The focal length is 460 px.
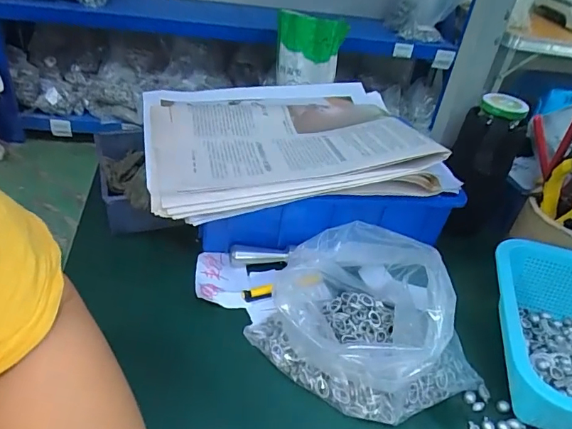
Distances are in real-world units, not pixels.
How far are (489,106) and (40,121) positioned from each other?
2216mm

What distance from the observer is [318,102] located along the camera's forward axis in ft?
1.937

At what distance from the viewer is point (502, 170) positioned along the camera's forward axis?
0.506 m

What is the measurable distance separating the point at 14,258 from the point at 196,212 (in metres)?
0.171

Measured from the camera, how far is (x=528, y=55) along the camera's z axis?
1487 mm

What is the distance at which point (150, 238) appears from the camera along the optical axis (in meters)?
0.517

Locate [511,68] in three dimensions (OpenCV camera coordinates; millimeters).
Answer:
(752, -486, 1515)

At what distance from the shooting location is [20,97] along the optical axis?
223.5 centimetres

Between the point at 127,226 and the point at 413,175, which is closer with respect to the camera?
the point at 413,175

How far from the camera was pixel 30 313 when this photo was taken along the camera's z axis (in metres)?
0.244

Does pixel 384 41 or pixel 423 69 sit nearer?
pixel 423 69

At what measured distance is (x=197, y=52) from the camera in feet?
8.115

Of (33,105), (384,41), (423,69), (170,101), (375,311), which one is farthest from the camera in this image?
(33,105)

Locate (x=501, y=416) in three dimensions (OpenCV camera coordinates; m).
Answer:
(0.177, 0.167, 0.375)

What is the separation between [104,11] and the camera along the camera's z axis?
8.002 feet

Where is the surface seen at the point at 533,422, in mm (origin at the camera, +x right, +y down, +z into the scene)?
(201, 169, 369)

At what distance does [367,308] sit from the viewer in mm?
417

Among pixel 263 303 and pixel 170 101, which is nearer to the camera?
pixel 263 303

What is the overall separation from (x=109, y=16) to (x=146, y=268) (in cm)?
231.8

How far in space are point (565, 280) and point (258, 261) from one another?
305mm

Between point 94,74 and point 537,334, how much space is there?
2.436m

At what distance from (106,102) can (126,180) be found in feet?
6.408

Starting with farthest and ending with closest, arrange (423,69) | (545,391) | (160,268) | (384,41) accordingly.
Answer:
(384,41) → (423,69) → (160,268) → (545,391)
